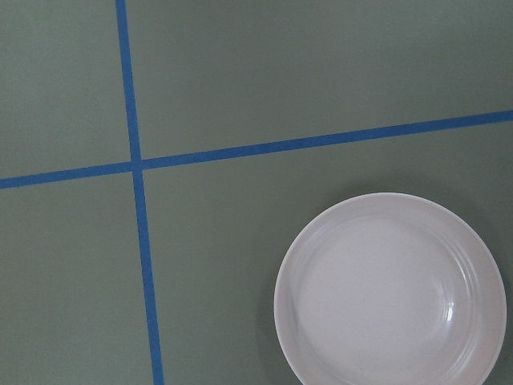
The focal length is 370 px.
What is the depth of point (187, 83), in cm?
37.4
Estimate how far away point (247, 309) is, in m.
0.356
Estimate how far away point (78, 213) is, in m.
0.372
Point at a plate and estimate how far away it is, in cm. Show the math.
Position in the image: (390, 297)
Edge pixels: (275, 288), (503, 288)
Size in the image = 503 - 275 = 228 px
True size ≈ 19.9 cm
Distance = focal length * true size / size in the image = 370 * 19.9 / 228 = 32.3 cm
